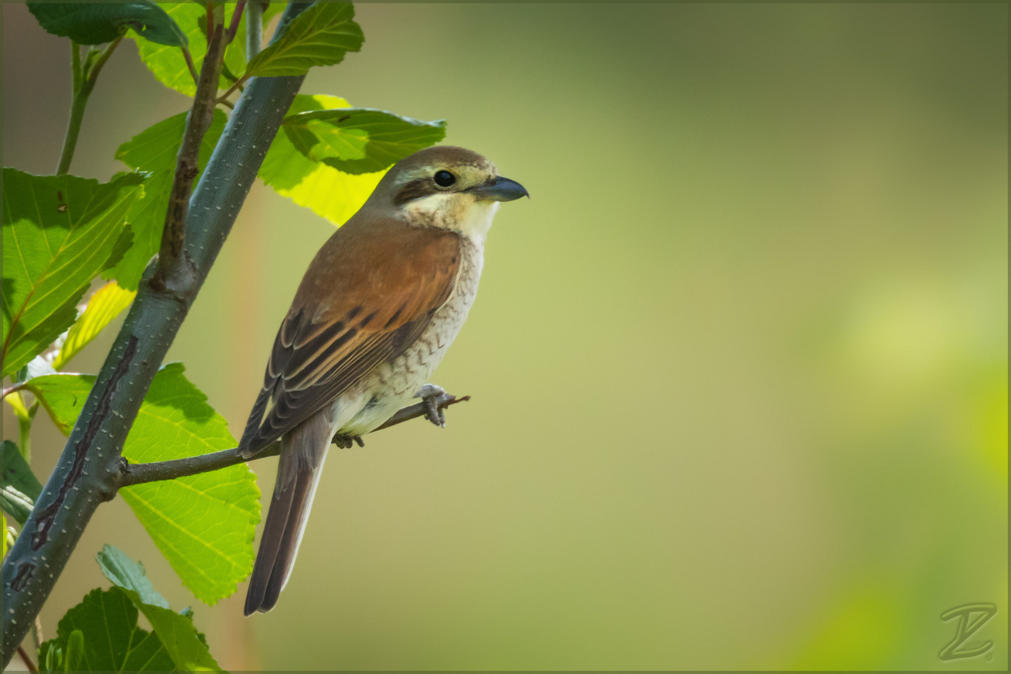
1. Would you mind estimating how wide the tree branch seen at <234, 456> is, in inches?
0.2 inches
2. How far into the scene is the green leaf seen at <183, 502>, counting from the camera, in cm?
44.4 centimetres
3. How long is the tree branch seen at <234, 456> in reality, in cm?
11.6 centimetres
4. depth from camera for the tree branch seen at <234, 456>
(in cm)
40.8 centimetres
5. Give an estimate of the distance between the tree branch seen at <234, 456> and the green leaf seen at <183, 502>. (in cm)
5.0 centimetres
